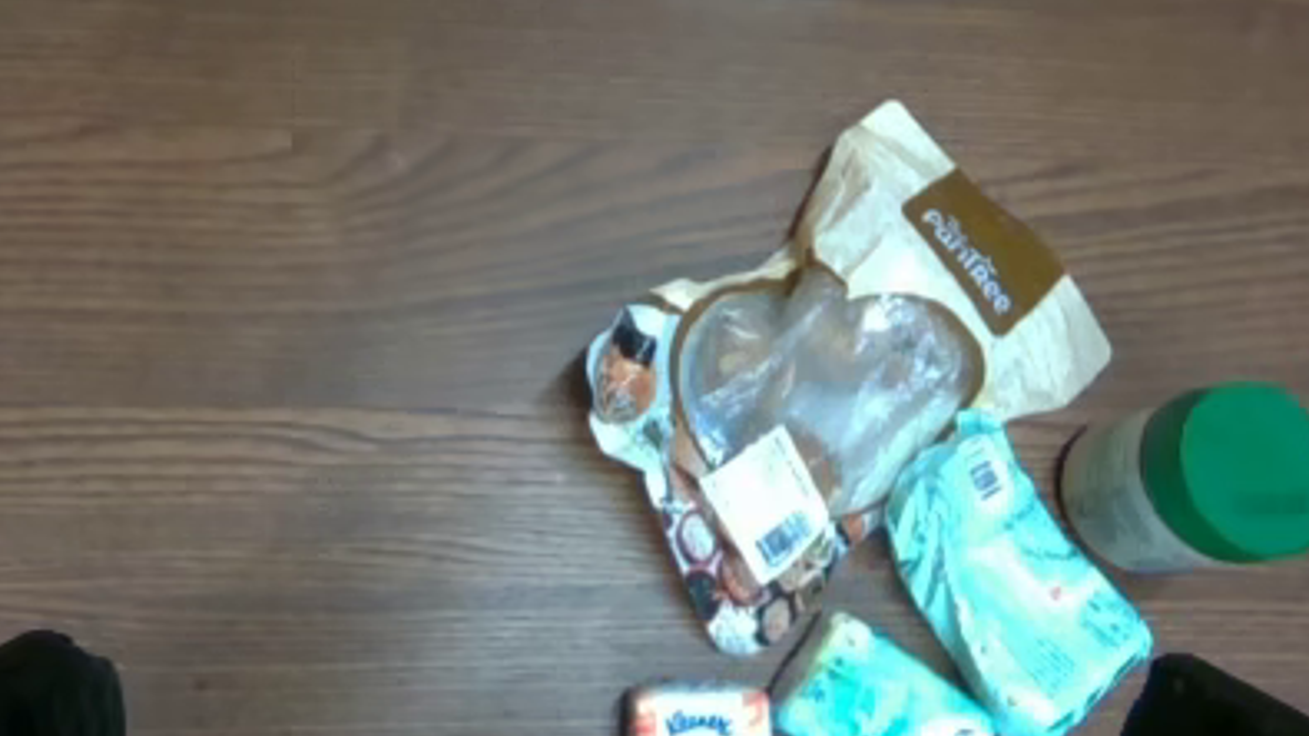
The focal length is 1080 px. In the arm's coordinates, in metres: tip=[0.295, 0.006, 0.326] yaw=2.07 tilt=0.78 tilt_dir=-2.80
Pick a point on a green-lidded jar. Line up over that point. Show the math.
Green-lidded jar: at (1201, 485)
Spot straight below the gripper: (469, 674)
Offset right in the image ~ 0.255 m
Offset up in the image ~ 0.067 m
Image right, in the arm's axes = (cos(yaw), sin(yaw)) = (cos(2.07), sin(2.07)) = (-0.479, 0.878)
Image up, in the arm's axes = (-sin(yaw), cos(yaw)) = (-0.878, -0.479)
Move = offset right * image right + offset up * image up = 0.255 * (-0.479, 0.878) + 0.067 * (-0.878, -0.479) = (-0.181, 0.192) m
New position = tip + move = (0.295, 0.006) + (-0.181, 0.192) = (0.114, 0.198) m
Length of the move = sqrt((-0.181)**2 + 0.192**2) = 0.264 m
Already lined up (within 0.02 m)? 0.264 >= 0.02, so no
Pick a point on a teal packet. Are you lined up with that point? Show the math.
Teal packet: at (1042, 631)
Spot straight below the gripper: (469, 674)
Offset right in the image ~ 0.221 m
Offset up in the image ~ 0.017 m
Image right, in the arm's axes = (cos(yaw), sin(yaw)) = (cos(2.07), sin(2.07)) = (-0.479, 0.878)
Image up, in the arm's axes = (-sin(yaw), cos(yaw)) = (-0.878, -0.479)
Move = offset right * image right + offset up * image up = 0.221 * (-0.479, 0.878) + 0.017 * (-0.878, -0.479) = (-0.121, 0.186) m
New position = tip + move = (0.295, 0.006) + (-0.121, 0.186) = (0.174, 0.192) m
Length of the move = sqrt((-0.121)**2 + 0.186**2) = 0.222 m
Lined up (within 0.02 m)? 0.222 >= 0.02, so no
